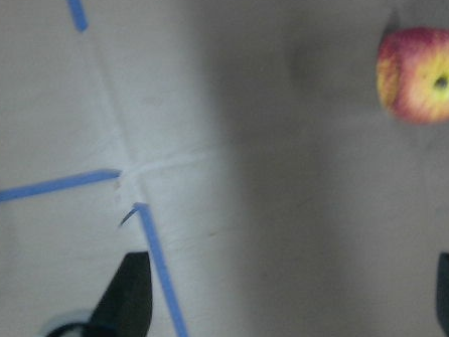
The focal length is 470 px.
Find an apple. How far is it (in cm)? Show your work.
Location: (429, 70)
Endpoints: (428, 27), (428, 123)
Apparent size = 123 - 27 = 96 px
Physical size ≈ 6.4 cm
Depth = focal length · physical size / apparent size = 470 · 6.4 / 96 = 31.3 cm
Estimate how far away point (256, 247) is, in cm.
39.6
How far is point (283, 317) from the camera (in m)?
0.41
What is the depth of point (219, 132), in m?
0.37
